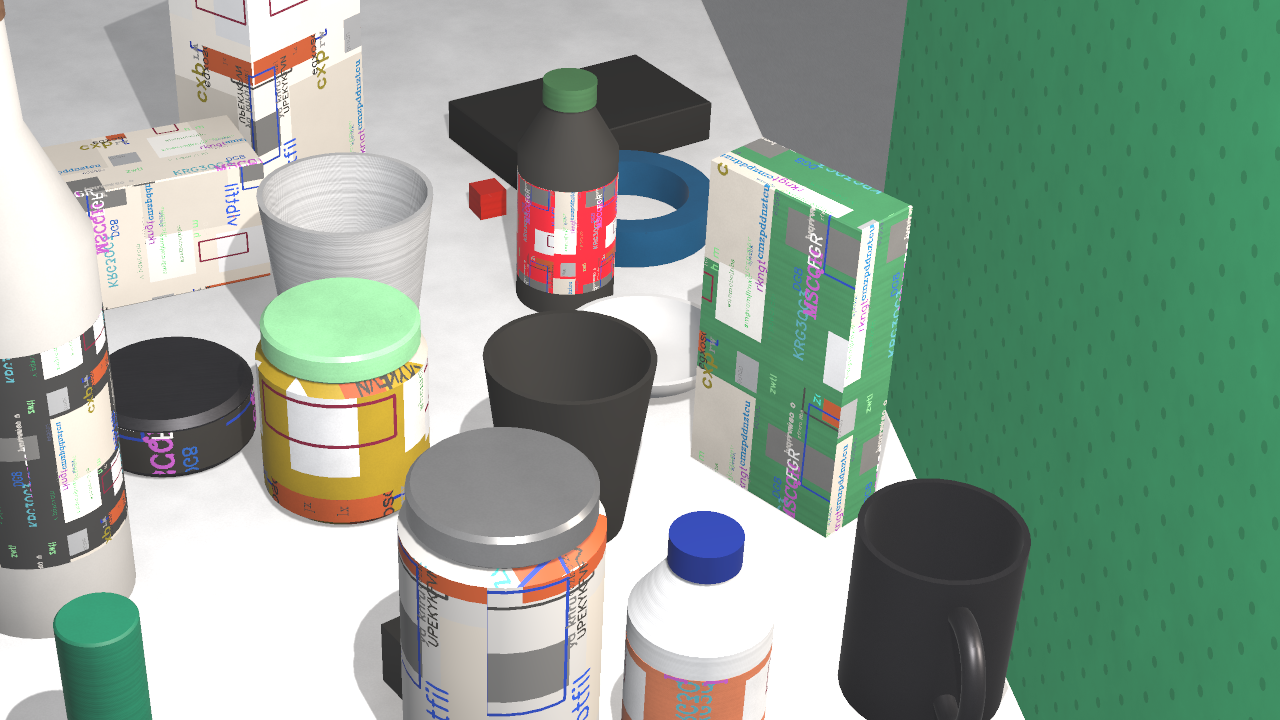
Camera-to-cube @ column 487, row 198 range? Answer in centimeters. Digits only.
122.6
Please report how much more distance separates the camera from the box @ column 169, row 208 than from the bottle @ column 698, row 629. Answer in centimeters. Digits only.
33.8
Please tell me the depth of point column 330, row 640 as seen from the camera. Answer in centimeters. Digits only.
90.0
distance from camera to the can @ column 181, row 405? Answer in centimeters. Digits only.
98.9
For point column 462, row 499 and point column 558, row 368, whose distance to the camera is larger?
point column 558, row 368
Could you estimate how much farther point column 98, row 10 is from the camera than point column 827, row 515? Answer in centimeters. Digits only.
50.4
